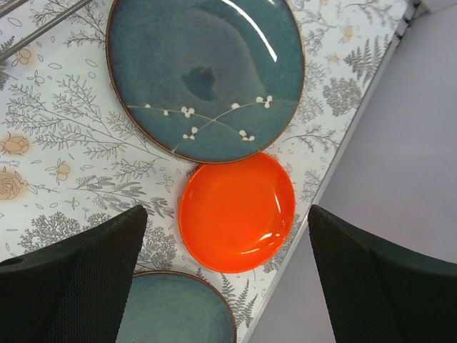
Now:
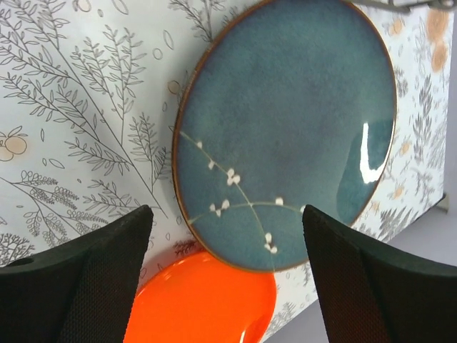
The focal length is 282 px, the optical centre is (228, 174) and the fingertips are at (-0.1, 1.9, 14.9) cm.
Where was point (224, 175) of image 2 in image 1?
[181, 113]
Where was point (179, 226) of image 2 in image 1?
[180, 161]
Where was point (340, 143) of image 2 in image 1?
[250, 36]
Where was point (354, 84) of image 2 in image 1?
out of view
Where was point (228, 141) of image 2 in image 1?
[167, 92]
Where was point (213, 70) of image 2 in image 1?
[120, 60]
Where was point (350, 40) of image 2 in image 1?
out of view
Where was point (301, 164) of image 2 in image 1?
[233, 71]
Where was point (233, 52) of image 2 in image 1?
[124, 41]
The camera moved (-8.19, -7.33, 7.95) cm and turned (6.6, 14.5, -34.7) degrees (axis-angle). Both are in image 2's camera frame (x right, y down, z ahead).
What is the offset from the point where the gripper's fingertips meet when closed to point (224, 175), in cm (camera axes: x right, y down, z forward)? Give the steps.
In image 1: (181, 113)
Lens distortion: small
With the camera's turn undone = (181, 113) rotated by (-6.6, -14.5, 34.7) degrees = (146, 104)
Shift in x = 146 - 224 = -78 px
Pixels from centre = 146 - 228 = -82 px
Depth = (focal length * move right - pixels from centre * move ahead) / shift = (282 * (-8.19) - (-82) * 7.95) / (-78) = (-2309.58 - (-651.9)) / (-78) = -1657.68 / (-78) = 21.3 cm
Right of the camera = (x - centre x) * depth / focal length = (224 - 228) * 21.3 / 282 = -0.3 cm
Down from the camera = (y - centre y) * depth / focal length = (175 - 174) * 21.3 / 282 = 0.1 cm
Offset = (right, down, depth) - fingertips = (-0.3, 0.1, 21.3) - (-0.1, 1.9, 14.9) = (-0.2, -1.8, 6.4) cm
If I closed now, would that point be between the fingertips? no
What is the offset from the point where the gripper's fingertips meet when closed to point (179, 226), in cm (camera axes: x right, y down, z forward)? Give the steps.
In image 1: (180, 161)
Lens distortion: small
With the camera's turn undone = (180, 161) rotated by (-6.6, -14.5, 34.7) degrees = (114, 143)
Shift in y = 143 - 226 = -83 px
Pixels from centre = 143 - 174 = -31 px
Depth = (focal length * move down - pixels from centre * move ahead) / shift = (282 * (-7.33) - (-31) * 7.95) / (-83) = (-2067.06 - (-246.45)) / (-83) = -1820.61 / (-83) = 21.9 cm
Right of the camera = (x - centre x) * depth / focal length = (179 - 228) * 21.9 / 282 = -3.8 cm
Down from the camera = (y - centre y) * depth / focal length = (226 - 174) * 21.9 / 282 = 4.0 cm
Offset = (right, down, depth) - fingertips = (-3.8, 4.0, 21.9) - (-0.1, 1.9, 14.9) = (-3.7, 2.1, 7.0) cm
If I closed now, would that point be between the fingertips? no
